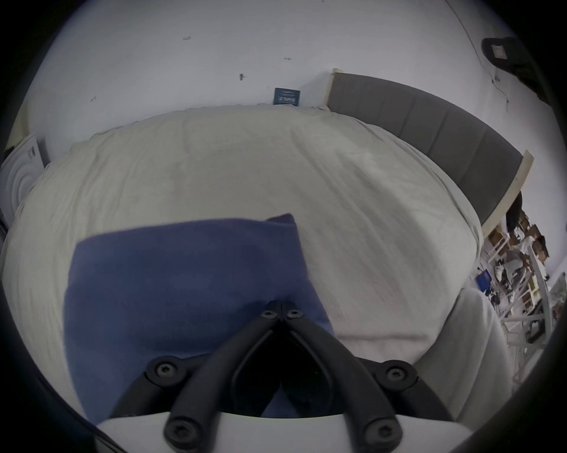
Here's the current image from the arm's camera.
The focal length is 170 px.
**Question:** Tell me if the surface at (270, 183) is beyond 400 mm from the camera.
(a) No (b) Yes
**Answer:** a

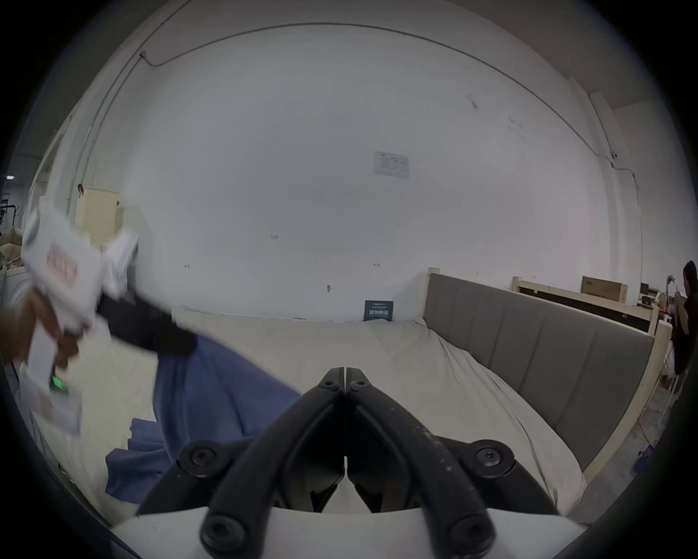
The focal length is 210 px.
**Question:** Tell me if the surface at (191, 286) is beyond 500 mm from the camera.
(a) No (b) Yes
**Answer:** b

